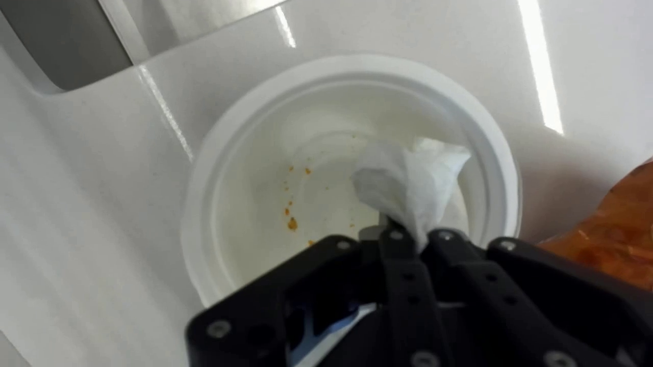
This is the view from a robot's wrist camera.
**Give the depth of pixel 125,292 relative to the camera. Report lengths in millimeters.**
Roughly 226mm.

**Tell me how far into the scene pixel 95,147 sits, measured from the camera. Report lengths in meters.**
Looks like 0.200m.

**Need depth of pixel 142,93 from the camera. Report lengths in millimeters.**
Maybe 195mm.

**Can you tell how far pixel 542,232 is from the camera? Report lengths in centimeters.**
About 24.9cm.

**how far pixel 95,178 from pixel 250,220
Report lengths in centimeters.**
The distance is about 8.7cm.

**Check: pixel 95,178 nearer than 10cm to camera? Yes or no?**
No.

